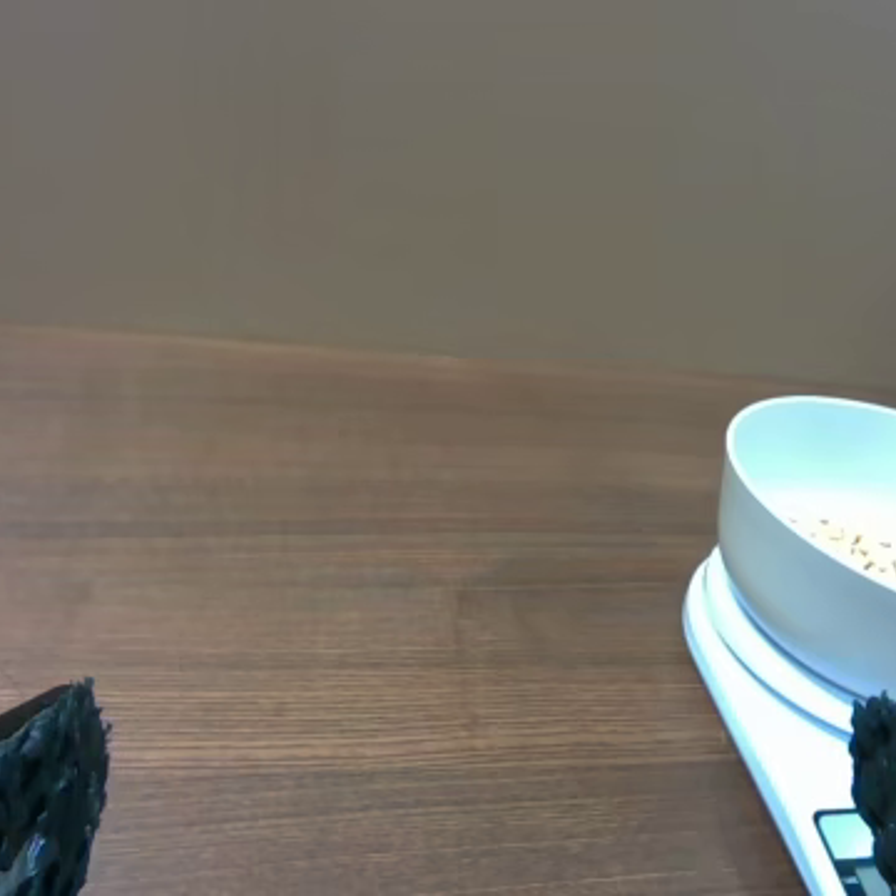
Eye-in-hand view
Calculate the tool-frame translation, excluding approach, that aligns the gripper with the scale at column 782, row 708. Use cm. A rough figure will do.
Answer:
Right: 11 cm; down: 16 cm.
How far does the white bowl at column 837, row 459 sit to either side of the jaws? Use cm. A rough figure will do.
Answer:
Right: 17 cm.
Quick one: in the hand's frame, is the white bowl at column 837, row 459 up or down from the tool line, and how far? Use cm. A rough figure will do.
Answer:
Down: 11 cm.
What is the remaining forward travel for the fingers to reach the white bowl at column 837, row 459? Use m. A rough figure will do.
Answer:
0.29 m.
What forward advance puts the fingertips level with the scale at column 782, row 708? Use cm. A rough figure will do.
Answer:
17 cm.
